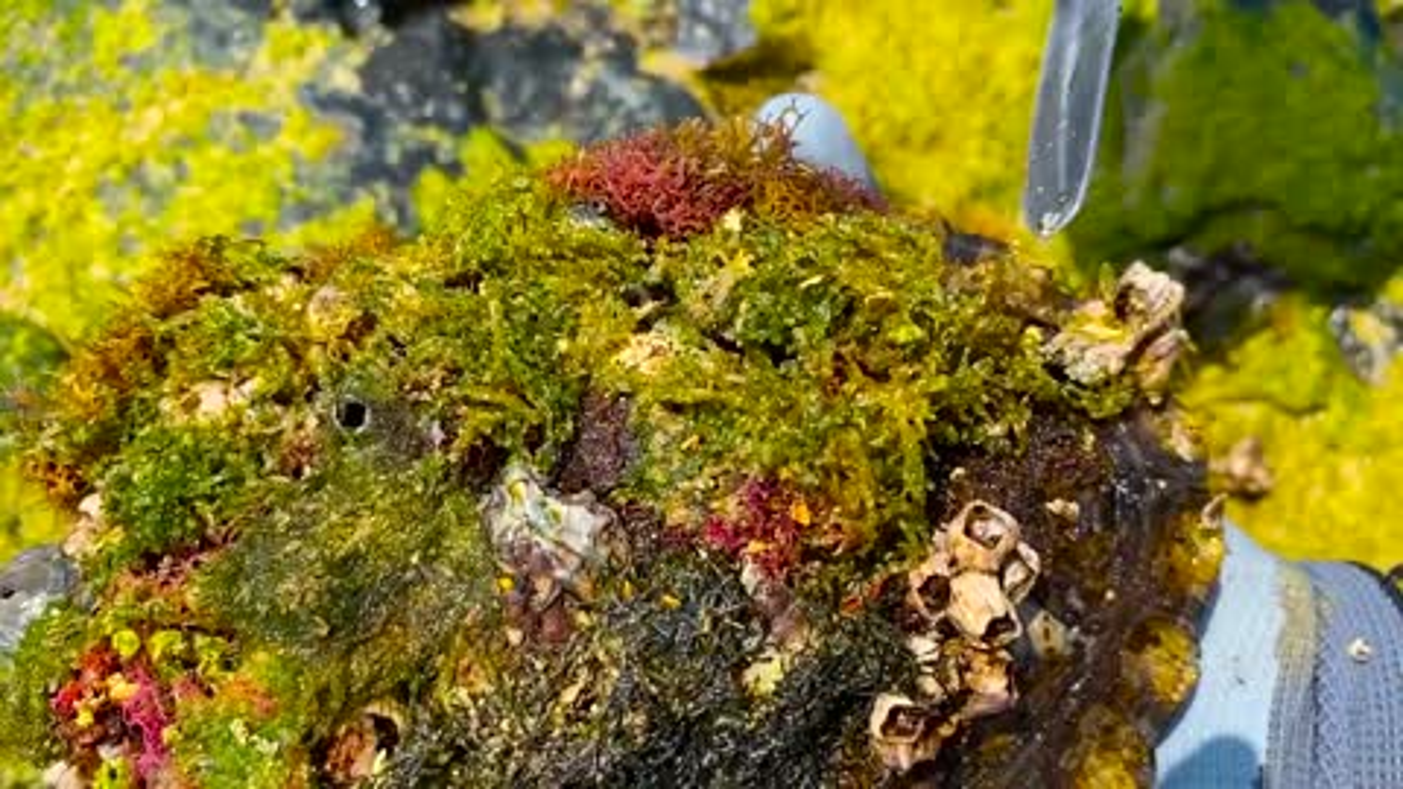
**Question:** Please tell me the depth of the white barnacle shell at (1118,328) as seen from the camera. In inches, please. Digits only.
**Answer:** 15.7

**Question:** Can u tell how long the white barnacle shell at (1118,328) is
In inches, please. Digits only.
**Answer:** 0.9

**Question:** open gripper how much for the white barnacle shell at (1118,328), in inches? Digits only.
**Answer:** 0.6

